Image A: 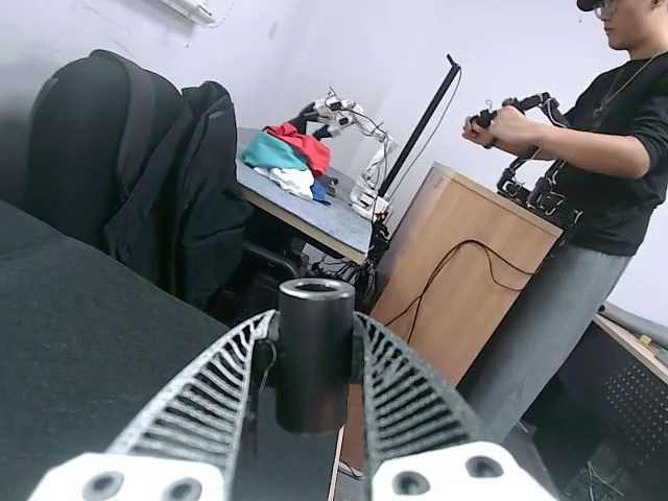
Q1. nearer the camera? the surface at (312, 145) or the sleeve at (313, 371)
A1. the sleeve at (313, 371)

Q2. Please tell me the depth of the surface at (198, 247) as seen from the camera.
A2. approximately 0.723 m

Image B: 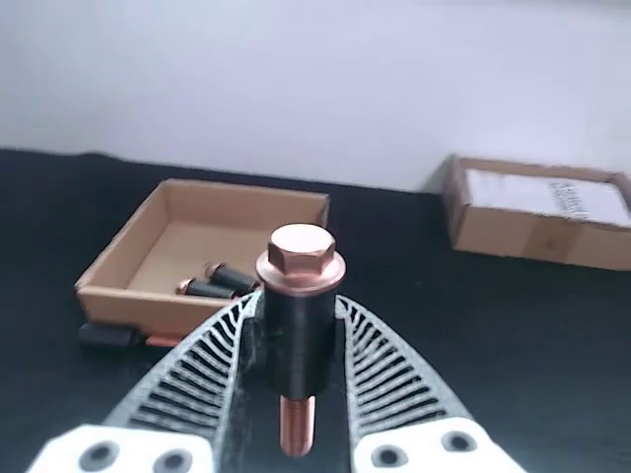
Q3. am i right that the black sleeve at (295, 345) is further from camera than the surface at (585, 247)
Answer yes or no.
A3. no

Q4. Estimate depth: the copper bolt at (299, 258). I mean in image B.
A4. approximately 0.109 m

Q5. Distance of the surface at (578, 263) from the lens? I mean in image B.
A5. approximately 0.440 m

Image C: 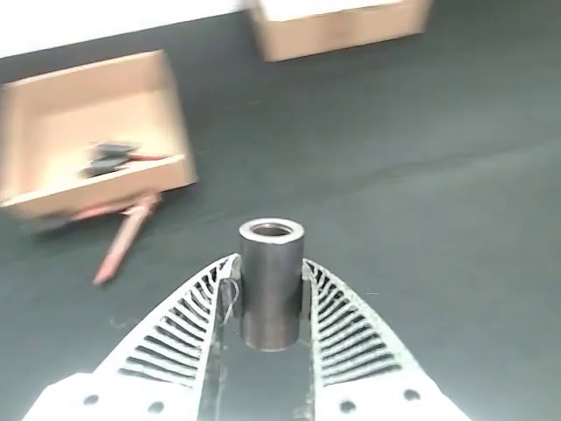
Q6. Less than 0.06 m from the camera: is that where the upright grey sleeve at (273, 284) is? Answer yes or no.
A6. no

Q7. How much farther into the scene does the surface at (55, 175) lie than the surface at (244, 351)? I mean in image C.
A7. approximately 0.101 m

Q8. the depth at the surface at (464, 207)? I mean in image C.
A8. approximately 0.363 m

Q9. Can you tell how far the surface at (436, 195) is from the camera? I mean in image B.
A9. approximately 0.531 m

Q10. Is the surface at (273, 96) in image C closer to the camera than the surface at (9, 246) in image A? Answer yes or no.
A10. no

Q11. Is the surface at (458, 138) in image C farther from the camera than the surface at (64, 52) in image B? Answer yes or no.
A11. no

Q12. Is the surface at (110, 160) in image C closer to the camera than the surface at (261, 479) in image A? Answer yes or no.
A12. no

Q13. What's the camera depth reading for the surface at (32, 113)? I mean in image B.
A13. approximately 0.520 m

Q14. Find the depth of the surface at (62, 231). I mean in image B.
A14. approximately 0.420 m

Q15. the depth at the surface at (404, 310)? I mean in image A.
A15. approximately 1.113 m

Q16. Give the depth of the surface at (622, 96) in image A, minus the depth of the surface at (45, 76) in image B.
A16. 0.522 m

